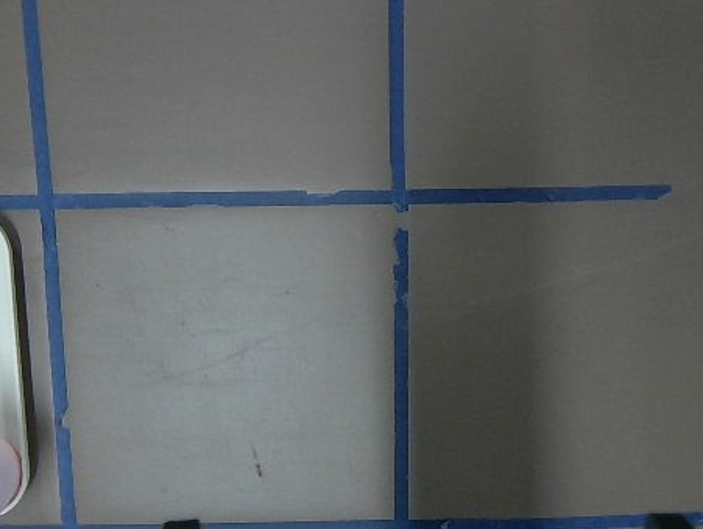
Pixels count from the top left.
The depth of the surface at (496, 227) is 495 millimetres.
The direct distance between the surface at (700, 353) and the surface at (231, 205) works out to 344 millimetres.
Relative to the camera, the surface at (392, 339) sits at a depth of 509 millimetres.
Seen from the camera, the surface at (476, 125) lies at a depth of 484 millimetres.
